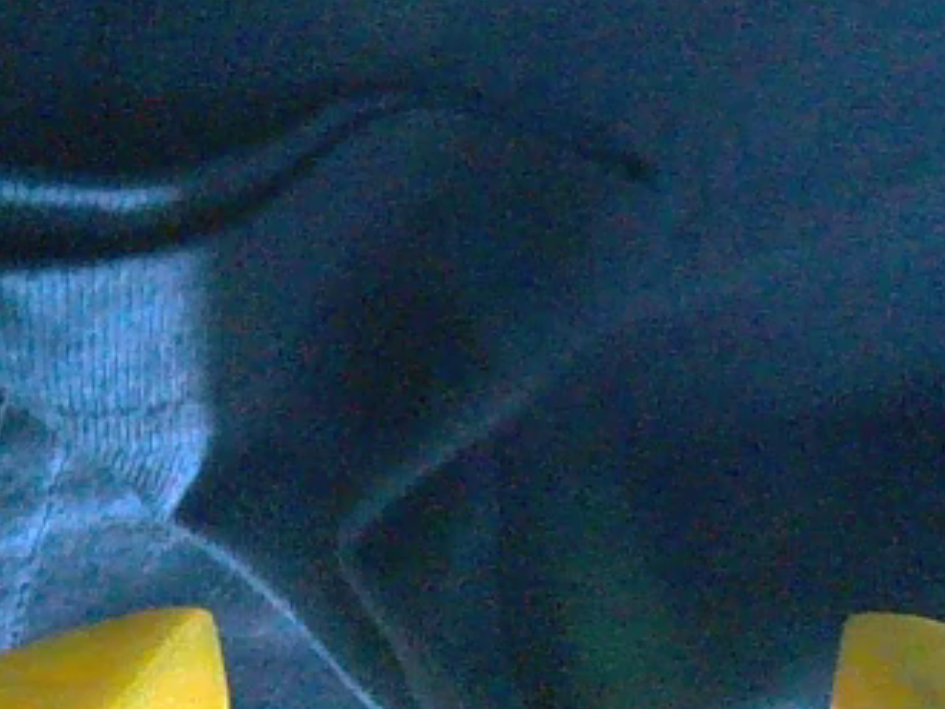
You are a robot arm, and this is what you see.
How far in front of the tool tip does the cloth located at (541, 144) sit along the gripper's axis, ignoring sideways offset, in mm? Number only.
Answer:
33
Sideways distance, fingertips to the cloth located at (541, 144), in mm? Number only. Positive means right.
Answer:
1
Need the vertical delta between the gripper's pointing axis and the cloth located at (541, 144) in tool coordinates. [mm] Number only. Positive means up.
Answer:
33
